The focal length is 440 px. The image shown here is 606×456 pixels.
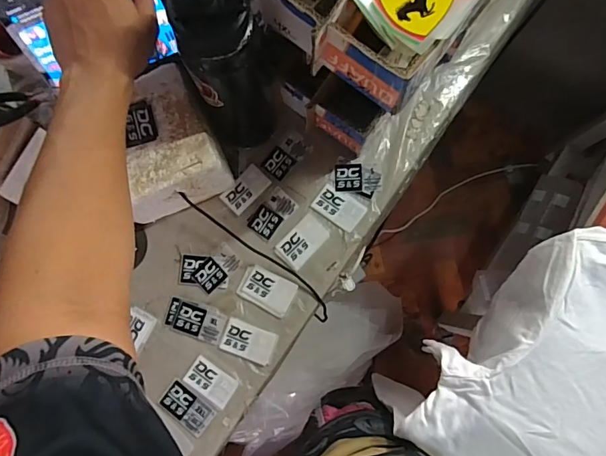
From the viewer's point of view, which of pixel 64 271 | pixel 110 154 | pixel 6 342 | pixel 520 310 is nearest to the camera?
pixel 6 342

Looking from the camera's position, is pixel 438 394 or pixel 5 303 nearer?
pixel 5 303

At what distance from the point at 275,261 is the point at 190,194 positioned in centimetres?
14.0

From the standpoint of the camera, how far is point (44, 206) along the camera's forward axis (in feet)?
1.00

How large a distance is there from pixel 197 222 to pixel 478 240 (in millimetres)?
943

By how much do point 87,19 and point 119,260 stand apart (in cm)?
21.2

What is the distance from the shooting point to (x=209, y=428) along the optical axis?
55.2 centimetres

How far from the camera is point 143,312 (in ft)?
1.91

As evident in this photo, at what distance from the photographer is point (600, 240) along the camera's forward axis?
17.37 inches

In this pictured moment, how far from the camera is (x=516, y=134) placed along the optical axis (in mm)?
1261

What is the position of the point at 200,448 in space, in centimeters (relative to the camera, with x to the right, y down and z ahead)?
(-13.0, 28.0, 54.7)

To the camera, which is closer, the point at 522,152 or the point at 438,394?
the point at 438,394

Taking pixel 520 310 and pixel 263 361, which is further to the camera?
pixel 263 361

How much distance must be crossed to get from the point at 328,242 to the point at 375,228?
69mm

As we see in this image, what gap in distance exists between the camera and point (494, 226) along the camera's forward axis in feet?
4.17

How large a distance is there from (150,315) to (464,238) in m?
0.98

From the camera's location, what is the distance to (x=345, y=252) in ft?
1.91

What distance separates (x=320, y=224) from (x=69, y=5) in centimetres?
35.6

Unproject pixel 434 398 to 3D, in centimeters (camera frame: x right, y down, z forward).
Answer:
(13.9, 17.9, 45.7)

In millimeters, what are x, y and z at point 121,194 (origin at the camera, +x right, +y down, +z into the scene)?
(-148, -27, 361)

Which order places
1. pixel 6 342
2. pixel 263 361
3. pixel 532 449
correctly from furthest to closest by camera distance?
pixel 263 361
pixel 532 449
pixel 6 342

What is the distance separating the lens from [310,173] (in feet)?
1.98

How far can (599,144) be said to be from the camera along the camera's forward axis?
1.04 metres
